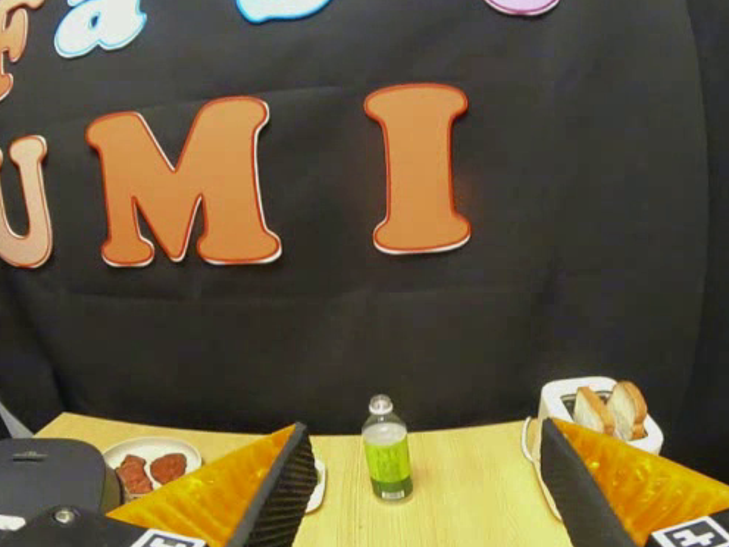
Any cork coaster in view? No.
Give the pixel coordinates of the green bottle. <385, 453>
